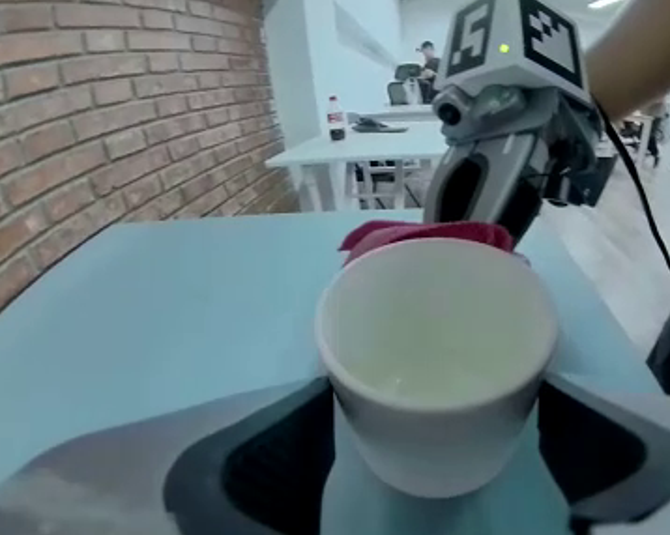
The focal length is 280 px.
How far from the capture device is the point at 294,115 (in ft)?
3.803

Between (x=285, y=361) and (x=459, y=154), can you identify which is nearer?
(x=459, y=154)

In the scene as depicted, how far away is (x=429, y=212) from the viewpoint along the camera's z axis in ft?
0.591

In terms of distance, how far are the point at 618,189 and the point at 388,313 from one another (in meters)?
3.196

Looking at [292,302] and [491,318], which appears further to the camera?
[292,302]

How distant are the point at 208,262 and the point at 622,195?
3.094m

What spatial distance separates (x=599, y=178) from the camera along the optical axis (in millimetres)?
138

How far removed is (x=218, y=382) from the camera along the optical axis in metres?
0.197

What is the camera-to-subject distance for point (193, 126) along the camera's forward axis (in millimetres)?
764

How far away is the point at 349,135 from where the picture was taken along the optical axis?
3.353ft

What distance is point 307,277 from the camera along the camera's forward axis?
0.281 m

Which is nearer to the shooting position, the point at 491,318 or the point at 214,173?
the point at 491,318

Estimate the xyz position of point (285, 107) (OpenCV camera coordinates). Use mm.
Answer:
(-246, -680, 1150)

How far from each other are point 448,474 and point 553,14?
24.5 cm

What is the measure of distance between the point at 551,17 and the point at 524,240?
0.713ft

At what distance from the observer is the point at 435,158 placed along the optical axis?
0.640 meters

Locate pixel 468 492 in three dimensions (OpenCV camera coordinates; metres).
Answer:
(0.053, 0.107, 0.103)
